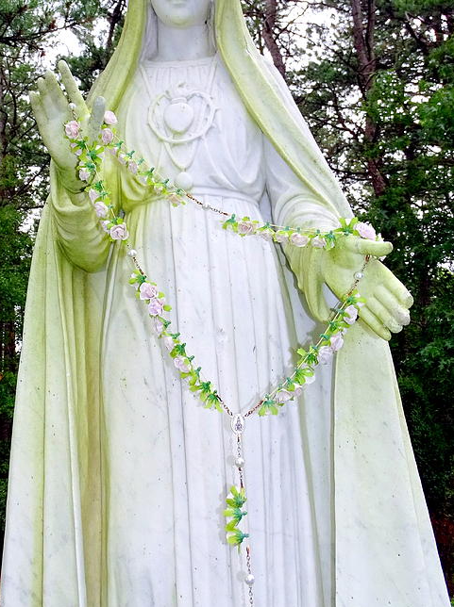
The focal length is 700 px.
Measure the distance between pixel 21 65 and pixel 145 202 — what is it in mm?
16515

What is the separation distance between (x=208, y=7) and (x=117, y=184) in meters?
0.96

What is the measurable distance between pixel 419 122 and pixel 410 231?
6.33 feet

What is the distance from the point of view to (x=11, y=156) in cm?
1627

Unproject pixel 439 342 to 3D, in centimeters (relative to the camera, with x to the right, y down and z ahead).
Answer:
(269, 49, 901)

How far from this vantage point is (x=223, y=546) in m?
2.37

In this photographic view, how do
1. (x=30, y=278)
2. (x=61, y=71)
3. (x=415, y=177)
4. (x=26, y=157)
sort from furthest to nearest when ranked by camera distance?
(x=26, y=157) → (x=415, y=177) → (x=30, y=278) → (x=61, y=71)

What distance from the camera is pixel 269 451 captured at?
8.30 feet

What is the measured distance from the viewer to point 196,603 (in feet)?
7.49

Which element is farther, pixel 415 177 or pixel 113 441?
pixel 415 177

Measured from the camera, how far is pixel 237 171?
2.89 metres

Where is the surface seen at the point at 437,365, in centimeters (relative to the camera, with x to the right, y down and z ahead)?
(287, 84, 972)

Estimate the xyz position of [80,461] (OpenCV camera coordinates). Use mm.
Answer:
(-557, 601, 2673)

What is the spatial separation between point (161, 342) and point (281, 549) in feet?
2.73

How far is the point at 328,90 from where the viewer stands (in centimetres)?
1454

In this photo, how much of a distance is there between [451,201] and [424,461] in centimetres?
384

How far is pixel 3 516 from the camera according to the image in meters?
11.8

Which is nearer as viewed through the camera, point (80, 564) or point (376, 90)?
point (80, 564)

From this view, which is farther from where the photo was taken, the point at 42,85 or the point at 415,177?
the point at 415,177

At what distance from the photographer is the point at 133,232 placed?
2.84 metres

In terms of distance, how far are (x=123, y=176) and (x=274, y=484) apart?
135 centimetres

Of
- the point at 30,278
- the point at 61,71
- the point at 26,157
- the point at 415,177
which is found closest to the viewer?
the point at 61,71

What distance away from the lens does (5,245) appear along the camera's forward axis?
1330 centimetres
